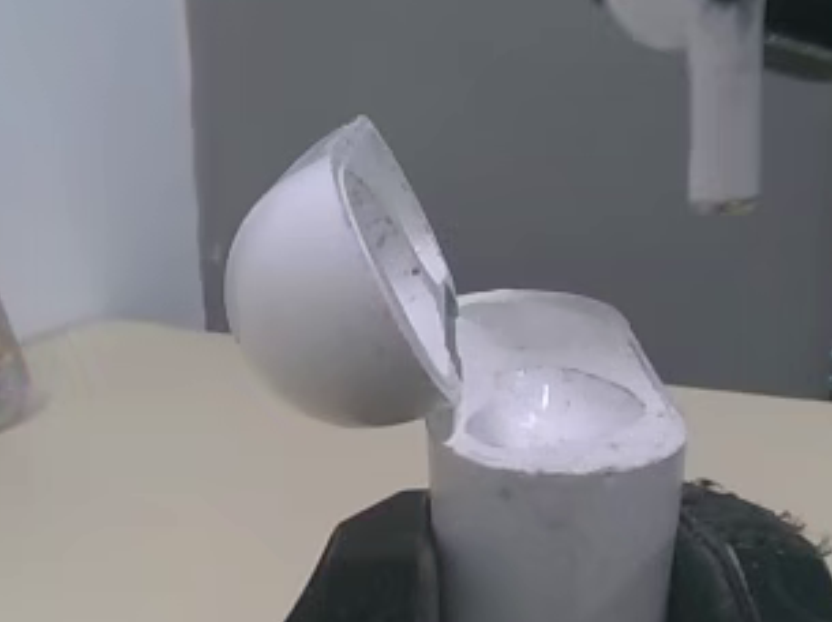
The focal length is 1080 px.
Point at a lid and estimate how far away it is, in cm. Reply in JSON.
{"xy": [339, 295], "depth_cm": 7.5}
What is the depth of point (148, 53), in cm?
82.8
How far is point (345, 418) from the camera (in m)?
0.084
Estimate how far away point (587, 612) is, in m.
0.080
